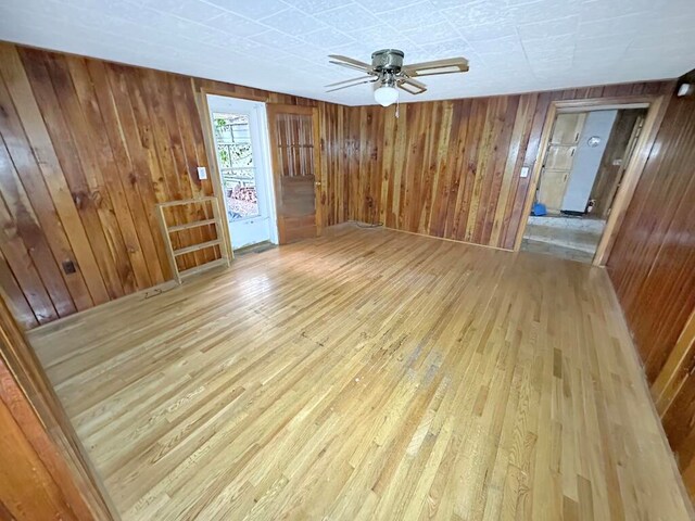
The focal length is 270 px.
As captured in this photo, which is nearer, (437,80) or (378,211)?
(437,80)

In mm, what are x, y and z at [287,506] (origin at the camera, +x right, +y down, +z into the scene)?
(-273, 1115, 1227)

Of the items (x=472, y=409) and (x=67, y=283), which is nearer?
(x=472, y=409)

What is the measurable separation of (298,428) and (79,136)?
2999mm

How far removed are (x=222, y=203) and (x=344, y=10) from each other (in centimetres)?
263

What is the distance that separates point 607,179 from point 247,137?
25.0 ft

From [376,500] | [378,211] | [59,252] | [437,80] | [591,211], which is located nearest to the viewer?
[376,500]

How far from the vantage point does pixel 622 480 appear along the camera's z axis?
52.7 inches

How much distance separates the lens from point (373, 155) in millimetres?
5156

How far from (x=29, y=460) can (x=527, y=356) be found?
257cm

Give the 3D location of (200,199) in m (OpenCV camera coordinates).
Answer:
(-1.74, -0.73, 3.20)

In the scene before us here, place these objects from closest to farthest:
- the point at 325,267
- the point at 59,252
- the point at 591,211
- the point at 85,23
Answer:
1. the point at 85,23
2. the point at 59,252
3. the point at 325,267
4. the point at 591,211

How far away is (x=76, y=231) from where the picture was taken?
2.45 meters

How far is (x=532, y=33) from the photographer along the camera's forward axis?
1.75 metres

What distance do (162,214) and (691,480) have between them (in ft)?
13.9

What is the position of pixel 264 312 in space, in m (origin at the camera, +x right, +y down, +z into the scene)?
(-0.81, 0.50, 2.63)

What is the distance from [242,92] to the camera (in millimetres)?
3375

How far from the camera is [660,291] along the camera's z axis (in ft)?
6.66

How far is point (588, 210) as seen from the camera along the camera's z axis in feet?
21.0

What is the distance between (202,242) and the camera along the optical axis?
3404 millimetres

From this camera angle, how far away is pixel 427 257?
3.98 meters

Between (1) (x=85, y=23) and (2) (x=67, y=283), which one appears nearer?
(1) (x=85, y=23)

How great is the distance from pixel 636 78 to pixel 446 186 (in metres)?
2.27
